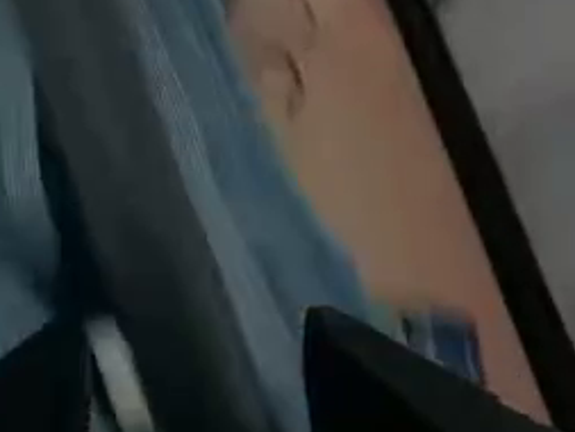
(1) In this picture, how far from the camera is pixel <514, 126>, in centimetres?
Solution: 57.1 cm
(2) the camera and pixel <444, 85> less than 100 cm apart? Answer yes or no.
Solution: Yes
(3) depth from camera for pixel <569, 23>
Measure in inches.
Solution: 20.5 in
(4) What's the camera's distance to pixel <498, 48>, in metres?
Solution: 0.563 m
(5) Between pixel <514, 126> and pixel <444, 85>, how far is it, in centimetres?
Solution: 5.7 cm
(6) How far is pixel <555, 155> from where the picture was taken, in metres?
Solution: 0.559 m
